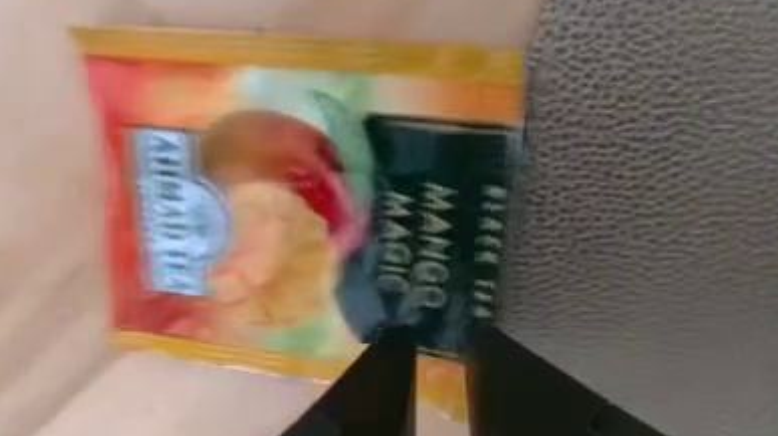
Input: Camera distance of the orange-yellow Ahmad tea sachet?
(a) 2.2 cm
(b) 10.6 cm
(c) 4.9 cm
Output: (b) 10.6 cm
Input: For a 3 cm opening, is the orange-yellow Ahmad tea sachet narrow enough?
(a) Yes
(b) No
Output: (b) No
